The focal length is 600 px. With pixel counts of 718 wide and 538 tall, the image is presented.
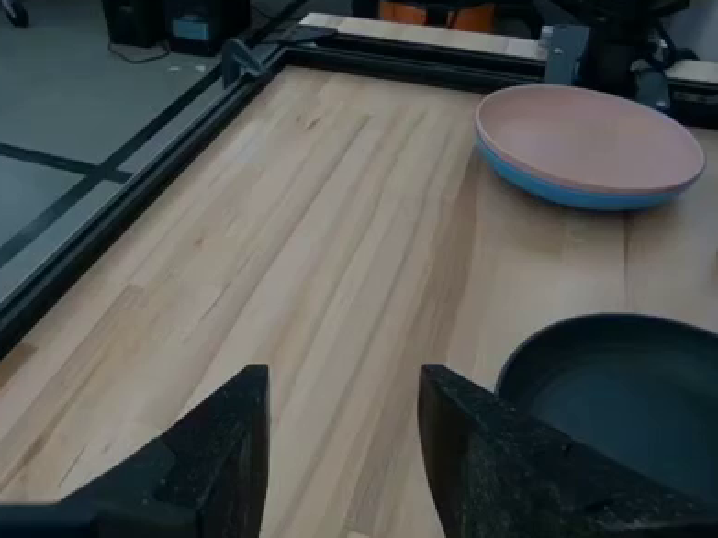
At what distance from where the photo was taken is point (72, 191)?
202.6cm

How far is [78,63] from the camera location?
9.395 feet

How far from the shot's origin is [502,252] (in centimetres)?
47.7

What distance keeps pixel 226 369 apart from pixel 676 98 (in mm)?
552

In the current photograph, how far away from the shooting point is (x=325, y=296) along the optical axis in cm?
43.0

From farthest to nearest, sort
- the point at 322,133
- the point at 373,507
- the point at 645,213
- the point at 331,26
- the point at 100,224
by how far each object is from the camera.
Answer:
1. the point at 331,26
2. the point at 322,133
3. the point at 645,213
4. the point at 100,224
5. the point at 373,507

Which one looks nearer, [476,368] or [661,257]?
[476,368]

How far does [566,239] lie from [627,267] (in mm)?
49

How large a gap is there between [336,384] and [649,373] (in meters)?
0.195

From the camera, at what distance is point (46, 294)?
0.402 meters

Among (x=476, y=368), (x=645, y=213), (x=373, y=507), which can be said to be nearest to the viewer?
(x=373, y=507)

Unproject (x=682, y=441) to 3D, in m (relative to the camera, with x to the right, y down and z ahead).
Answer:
(0.181, 0.098, 0.349)

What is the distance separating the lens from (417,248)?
476 millimetres

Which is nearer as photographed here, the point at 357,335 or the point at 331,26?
the point at 357,335

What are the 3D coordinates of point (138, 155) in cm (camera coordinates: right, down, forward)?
(-84.7, -43.7, 222.8)

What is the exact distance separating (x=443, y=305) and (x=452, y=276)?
0.106 feet

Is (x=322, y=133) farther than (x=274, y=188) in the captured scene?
Yes

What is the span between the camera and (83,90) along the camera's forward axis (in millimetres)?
2640

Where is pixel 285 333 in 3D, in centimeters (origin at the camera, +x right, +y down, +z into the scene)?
(-5.1, 4.4, 40.1)

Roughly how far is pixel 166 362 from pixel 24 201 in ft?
6.336

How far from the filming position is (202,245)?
466mm

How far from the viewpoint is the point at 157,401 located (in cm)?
35.1

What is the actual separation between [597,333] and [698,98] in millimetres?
399
